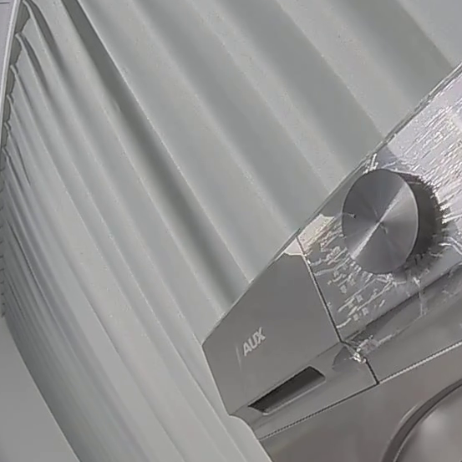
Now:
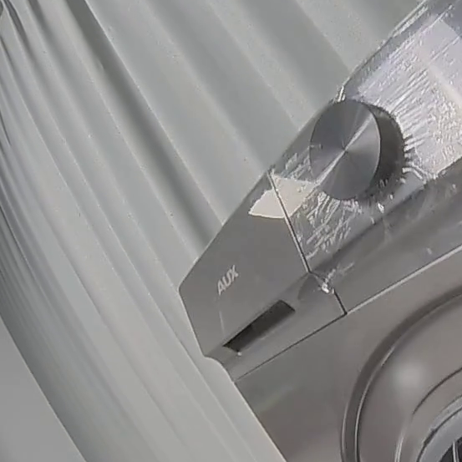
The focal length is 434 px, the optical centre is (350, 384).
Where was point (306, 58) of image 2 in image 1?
[327, 109]
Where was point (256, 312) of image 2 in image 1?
[285, 376]
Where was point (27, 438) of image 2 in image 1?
out of view
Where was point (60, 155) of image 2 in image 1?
[80, 198]
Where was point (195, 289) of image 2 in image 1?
[219, 347]
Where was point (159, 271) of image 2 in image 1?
[181, 322]
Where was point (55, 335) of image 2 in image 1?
[73, 373]
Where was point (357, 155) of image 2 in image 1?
[392, 228]
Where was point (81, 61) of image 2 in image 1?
[101, 106]
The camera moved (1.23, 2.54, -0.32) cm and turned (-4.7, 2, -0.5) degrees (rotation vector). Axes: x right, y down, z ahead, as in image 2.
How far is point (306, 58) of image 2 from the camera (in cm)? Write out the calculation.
Same point in image 1: (327, 109)
Lens distortion: too large to triangulate
Depth ≈ 75.1 cm
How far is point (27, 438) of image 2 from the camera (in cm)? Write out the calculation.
Same point in image 1: out of view, so can't triangulate
Depth ≈ 326.1 cm
